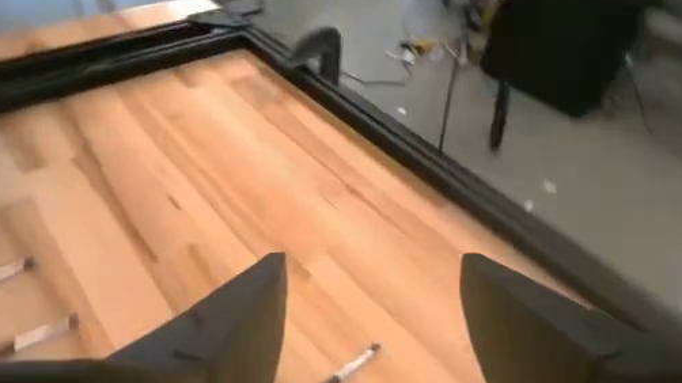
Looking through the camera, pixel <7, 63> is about 462 millimeters away.
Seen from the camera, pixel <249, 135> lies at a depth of 454 millimeters.
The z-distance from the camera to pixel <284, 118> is 481 millimeters.
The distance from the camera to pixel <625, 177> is 1862 millimeters.
